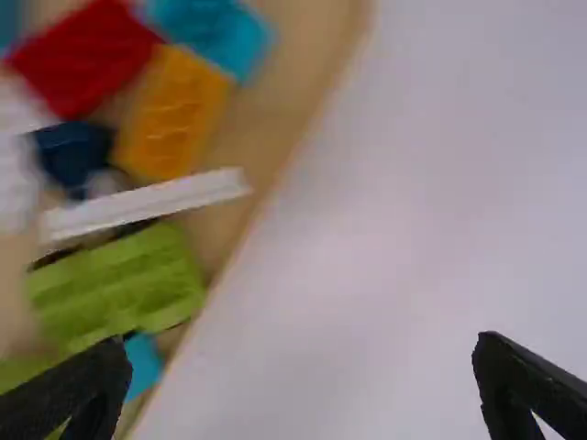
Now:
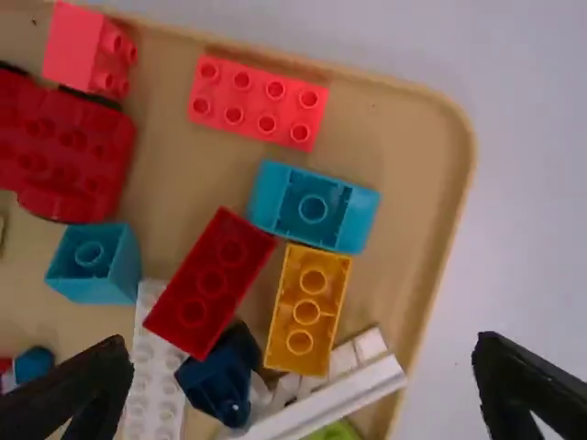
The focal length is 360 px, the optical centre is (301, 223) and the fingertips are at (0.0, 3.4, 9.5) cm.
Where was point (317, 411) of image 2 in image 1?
[155, 200]
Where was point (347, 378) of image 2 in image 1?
[186, 178]
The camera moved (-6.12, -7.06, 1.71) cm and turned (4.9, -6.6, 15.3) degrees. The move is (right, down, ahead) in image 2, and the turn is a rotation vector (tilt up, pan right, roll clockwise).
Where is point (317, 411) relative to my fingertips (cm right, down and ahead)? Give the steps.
Same point in image 1: (155, 200)
Lens distortion: small
With the camera's turn undone = (155, 200) rotated by (-4.9, 6.6, -15.3) degrees = (204, 263)
Disparity in y = 263 - 411 = -148 px
Pixels from centre = 263 - 223 = 40 px
Depth = (focal length * move down - pixels from centre * move ahead) / disparity = (360 * (-7.06) - 40 * 1.71) / (-148) = (-2541.6 - 68.4) / (-148) = -2610 / (-148) = 17.6 cm
Right of the camera = (x - centre x) * depth / focal length = (317 - 301) * 17.6 / 360 = 0.8 cm
Down from the camera = (y - centre y) * depth / focal length = (411 - 223) * 17.6 / 360 = 9.2 cm
Offset = (right, down, depth) - fingertips = (0.8, 9.2, 17.6) - (0.0, 3.4, 9.5) = (0.8, 5.8, 8.1) cm
Between the fingers? no
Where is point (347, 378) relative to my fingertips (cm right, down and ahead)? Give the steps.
Same point in image 1: (186, 178)
Lens distortion: small
With the camera's turn undone = (186, 178) rotated by (-4.9, 6.6, -15.3) degrees = (227, 235)
Disparity in y = 235 - 378 = -143 px
Pixels from centre = 235 - 223 = 12 px
Depth = (focal length * move down - pixels from centre * move ahead) / disparity = (360 * (-7.06) - 12 * 1.71) / (-143) = (-2541.6 - 20.52) / (-143) = -2562.12 / (-143) = 17.9 cm
Right of the camera = (x - centre x) * depth / focal length = (347 - 301) * 17.9 / 360 = 2.3 cm
Down from the camera = (y - centre y) * depth / focal length = (378 - 223) * 17.9 / 360 = 7.7 cm
Offset = (right, down, depth) - fingertips = (2.3, 7.7, 17.9) - (0.0, 3.4, 9.5) = (2.3, 4.3, 8.4) cm
Between the fingers? no
